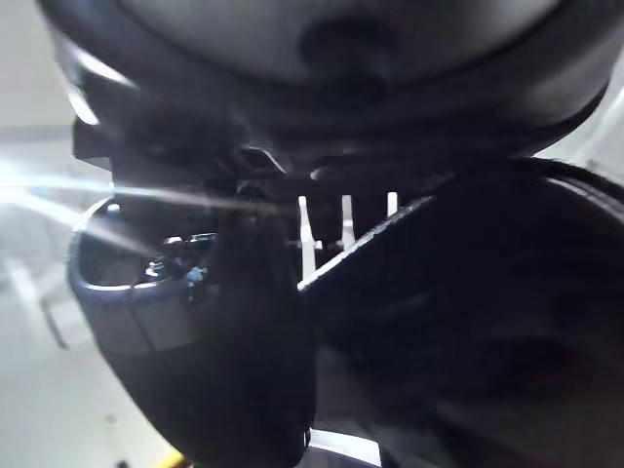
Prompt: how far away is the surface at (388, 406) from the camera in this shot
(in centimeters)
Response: 6.3

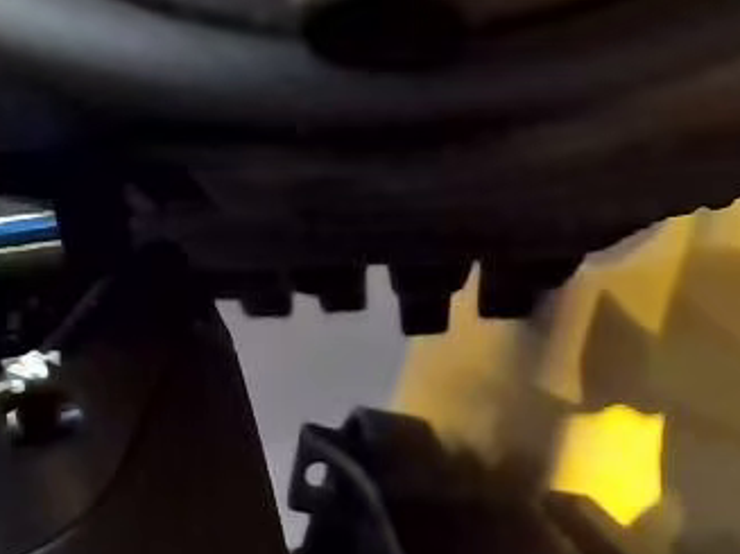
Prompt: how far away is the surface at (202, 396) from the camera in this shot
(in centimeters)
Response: 6.6

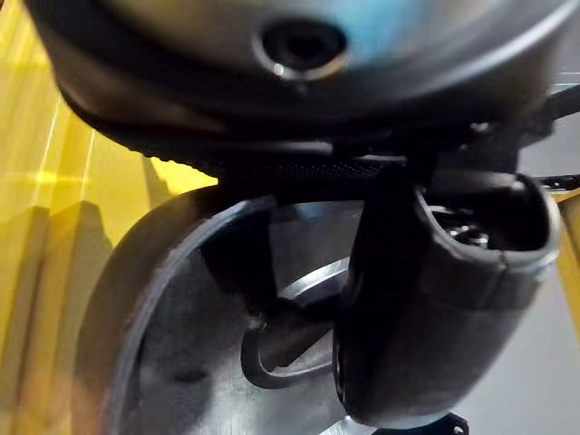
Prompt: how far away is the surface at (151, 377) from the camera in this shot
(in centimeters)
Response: 7.6

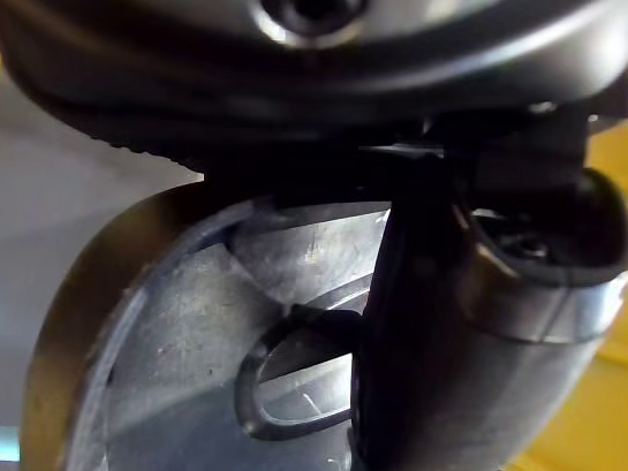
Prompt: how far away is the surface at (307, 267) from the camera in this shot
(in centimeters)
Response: 9.4

